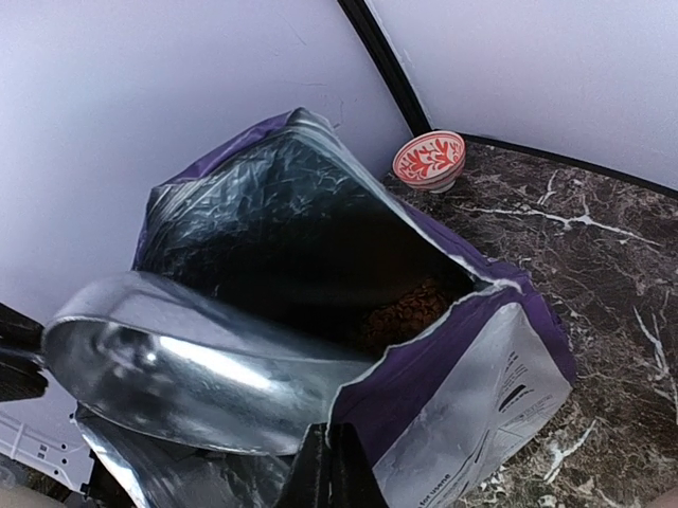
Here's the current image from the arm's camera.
Along the camera's viewing axis, the spot at pixel (x=263, y=410) is 10.5cm out.
Along the camera's viewing axis, the spot at pixel (x=183, y=16) is 41.1cm out.
Of the spot at pixel (x=489, y=178) and the spot at pixel (x=150, y=73), the lower depth value goes to the spot at pixel (x=150, y=73).
Between the spot at pixel (x=45, y=46) and the spot at pixel (x=353, y=139), the one more in the foreground is the spot at pixel (x=45, y=46).
The range from the camera to the spot at pixel (x=351, y=55) is 57.0cm.
The spot at pixel (x=353, y=139) and the spot at pixel (x=150, y=73) sit about 36.4cm from each other.
